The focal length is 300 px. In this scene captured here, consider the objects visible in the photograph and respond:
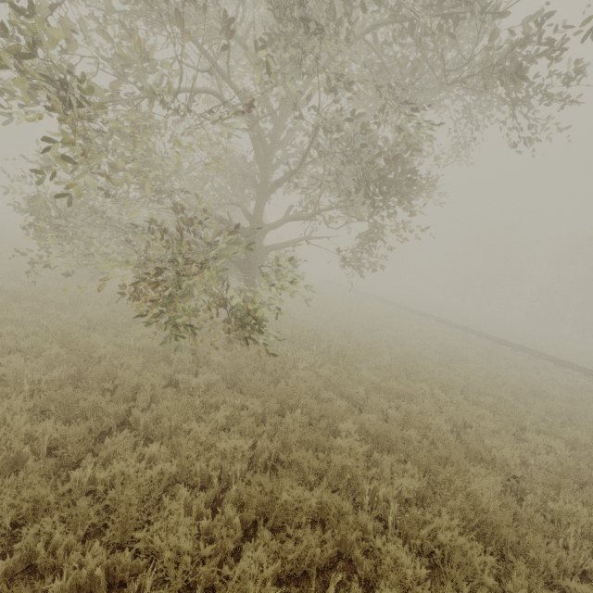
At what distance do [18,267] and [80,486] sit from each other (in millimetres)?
12920

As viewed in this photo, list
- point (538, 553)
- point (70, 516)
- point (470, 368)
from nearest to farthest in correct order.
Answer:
1. point (70, 516)
2. point (538, 553)
3. point (470, 368)

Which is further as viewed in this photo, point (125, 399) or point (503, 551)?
point (125, 399)

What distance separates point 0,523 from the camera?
9.83 feet

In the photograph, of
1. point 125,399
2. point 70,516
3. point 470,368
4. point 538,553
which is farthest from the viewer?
point 470,368

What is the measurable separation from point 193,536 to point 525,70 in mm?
8393

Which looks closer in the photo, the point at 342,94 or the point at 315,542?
the point at 315,542

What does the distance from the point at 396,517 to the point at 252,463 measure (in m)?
2.40

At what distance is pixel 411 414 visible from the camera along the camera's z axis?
693 cm

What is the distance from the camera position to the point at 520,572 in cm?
367

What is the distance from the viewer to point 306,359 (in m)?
9.59

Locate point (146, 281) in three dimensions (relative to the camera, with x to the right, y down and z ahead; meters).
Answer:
(-3.01, -0.31, 5.96)

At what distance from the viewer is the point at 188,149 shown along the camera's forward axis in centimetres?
407

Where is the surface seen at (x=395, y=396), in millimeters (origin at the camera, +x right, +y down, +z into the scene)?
(2813, 2840, 8453)

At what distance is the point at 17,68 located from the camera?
137 inches

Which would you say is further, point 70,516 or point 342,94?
point 342,94

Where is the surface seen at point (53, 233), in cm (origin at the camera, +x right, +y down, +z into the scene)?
(-611, -159, 745)

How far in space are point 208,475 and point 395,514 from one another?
2.84 m

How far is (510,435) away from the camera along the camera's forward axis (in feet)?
25.0

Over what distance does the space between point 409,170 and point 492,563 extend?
7923mm

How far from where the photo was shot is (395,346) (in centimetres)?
1436

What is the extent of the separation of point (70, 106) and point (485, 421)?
37.3ft
